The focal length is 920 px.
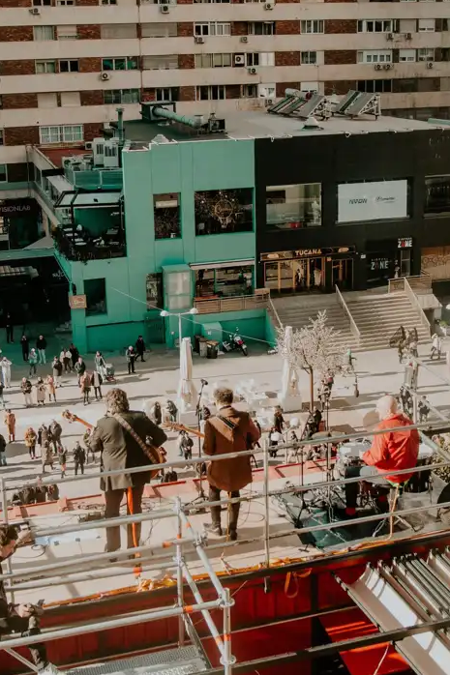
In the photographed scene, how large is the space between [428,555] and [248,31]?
135 feet

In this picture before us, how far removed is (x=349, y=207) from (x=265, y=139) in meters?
4.21

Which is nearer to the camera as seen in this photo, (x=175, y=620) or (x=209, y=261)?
(x=175, y=620)

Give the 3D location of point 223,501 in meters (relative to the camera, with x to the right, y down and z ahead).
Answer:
(-0.02, 1.34, 7.66)

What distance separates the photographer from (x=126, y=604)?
8.21 meters

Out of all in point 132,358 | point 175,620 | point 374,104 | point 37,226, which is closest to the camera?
point 175,620

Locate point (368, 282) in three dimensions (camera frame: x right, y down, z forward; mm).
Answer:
(5464, -2096, 34963)

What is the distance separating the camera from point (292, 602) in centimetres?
919

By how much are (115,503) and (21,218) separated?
3809 cm

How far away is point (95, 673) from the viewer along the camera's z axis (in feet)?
20.9

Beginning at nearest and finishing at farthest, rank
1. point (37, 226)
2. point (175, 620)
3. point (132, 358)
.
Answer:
point (175, 620) < point (132, 358) < point (37, 226)

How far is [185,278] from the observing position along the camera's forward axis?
32693 mm

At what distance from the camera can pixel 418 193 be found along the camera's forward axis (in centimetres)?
3485

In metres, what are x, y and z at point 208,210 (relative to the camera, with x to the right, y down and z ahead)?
(-0.59, -4.59, 32.87)

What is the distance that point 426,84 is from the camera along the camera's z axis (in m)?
49.7

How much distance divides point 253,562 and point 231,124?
30870mm

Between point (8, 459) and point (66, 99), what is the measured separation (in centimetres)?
2562

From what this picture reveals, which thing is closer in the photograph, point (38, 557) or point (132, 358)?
point (38, 557)

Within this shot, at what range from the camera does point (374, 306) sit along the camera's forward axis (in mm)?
33928

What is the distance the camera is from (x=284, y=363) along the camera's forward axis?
26.2 meters

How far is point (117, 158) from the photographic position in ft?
113

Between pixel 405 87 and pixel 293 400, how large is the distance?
1149 inches

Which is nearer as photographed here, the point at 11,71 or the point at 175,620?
the point at 175,620
